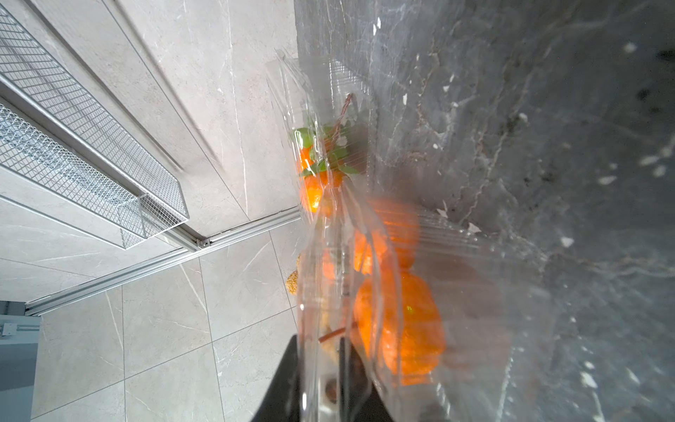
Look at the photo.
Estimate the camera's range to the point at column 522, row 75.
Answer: 8.8 centimetres
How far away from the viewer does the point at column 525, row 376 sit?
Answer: 13.2 centimetres
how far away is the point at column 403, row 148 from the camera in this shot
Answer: 17.8 centimetres
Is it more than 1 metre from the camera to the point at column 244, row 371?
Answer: nope
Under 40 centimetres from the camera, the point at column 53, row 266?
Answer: nope
